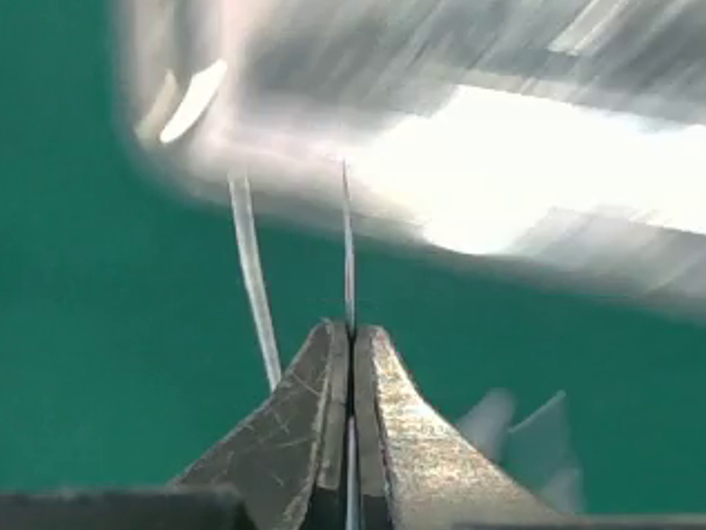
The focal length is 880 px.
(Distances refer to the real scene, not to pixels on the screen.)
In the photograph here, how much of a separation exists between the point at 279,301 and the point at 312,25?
0.101 metres

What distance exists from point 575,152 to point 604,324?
54 mm

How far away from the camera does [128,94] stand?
0.313 m

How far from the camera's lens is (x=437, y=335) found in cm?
29.4

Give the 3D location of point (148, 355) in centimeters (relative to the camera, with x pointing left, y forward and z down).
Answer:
(8.4, 36.2, 3.7)

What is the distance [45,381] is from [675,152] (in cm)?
29.2

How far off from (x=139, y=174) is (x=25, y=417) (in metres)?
0.159

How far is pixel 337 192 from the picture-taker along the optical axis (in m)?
0.289

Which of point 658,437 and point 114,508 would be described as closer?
point 114,508

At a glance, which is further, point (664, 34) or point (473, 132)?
point (473, 132)

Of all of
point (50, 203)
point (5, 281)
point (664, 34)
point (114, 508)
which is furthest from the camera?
point (5, 281)

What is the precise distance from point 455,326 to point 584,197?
0.210 feet

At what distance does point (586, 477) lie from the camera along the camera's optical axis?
0.951 feet

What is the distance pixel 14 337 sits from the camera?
0.397 m

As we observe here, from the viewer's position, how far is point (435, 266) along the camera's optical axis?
0.930 feet

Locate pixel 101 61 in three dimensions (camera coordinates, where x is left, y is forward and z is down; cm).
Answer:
(9.0, 31.3, -7.3)

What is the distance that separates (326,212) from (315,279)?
27 mm

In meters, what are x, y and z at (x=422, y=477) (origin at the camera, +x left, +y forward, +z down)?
(-0.007, 0.084, 0.020)

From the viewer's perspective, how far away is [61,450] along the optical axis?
414 millimetres

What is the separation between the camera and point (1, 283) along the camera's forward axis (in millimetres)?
387

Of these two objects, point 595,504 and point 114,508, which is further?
point 595,504

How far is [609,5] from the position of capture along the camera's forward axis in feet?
0.753

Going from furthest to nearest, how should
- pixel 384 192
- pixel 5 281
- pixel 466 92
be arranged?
pixel 5 281
pixel 384 192
pixel 466 92
